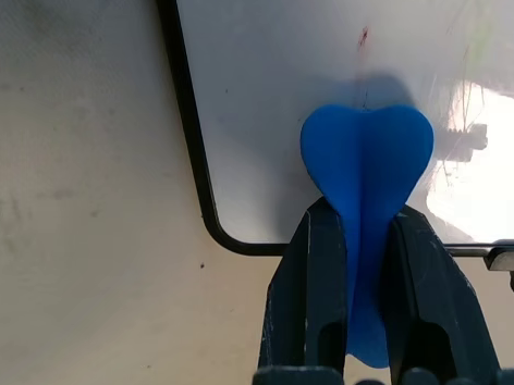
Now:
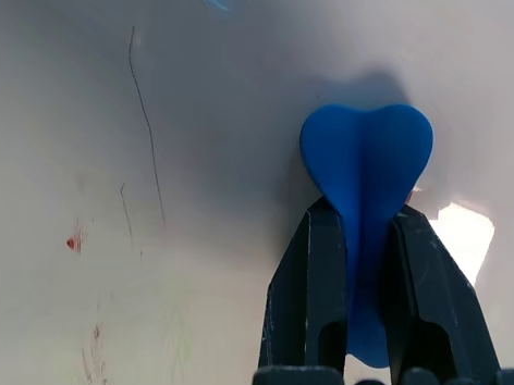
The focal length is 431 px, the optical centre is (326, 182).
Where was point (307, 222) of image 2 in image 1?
on the gripper
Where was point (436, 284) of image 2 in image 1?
on the gripper
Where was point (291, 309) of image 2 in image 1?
on the gripper
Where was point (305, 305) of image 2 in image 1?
on the gripper
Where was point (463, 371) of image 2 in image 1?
on the gripper
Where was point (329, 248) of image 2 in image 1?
on the gripper
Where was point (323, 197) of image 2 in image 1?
on the gripper
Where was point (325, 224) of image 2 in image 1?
on the gripper
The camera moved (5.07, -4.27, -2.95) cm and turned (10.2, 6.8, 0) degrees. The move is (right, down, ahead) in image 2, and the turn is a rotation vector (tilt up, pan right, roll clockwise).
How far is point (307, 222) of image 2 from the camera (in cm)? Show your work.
Match in image 1: it moves with the camera, so can't triangulate
Depth by eye ≈ 10.4 cm
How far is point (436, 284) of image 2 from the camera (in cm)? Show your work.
Match in image 1: it moves with the camera, so can't triangulate
Depth by eye ≈ 8.6 cm
